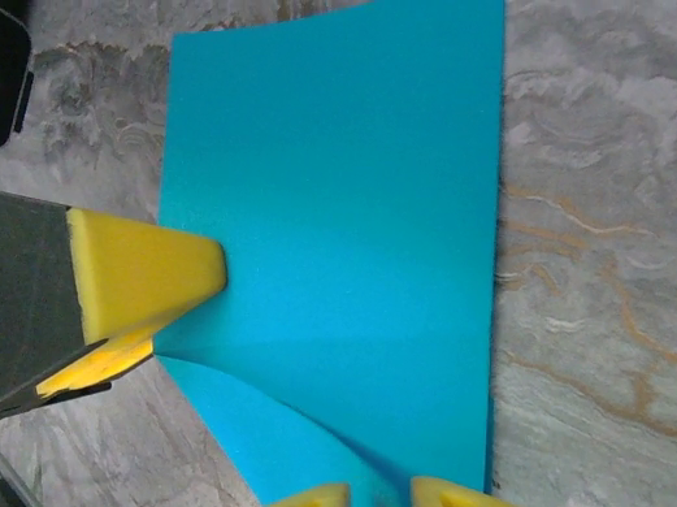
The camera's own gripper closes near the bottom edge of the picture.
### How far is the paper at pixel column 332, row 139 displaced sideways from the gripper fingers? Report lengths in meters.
left: 0.013

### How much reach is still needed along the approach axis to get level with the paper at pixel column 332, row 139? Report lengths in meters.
0.081

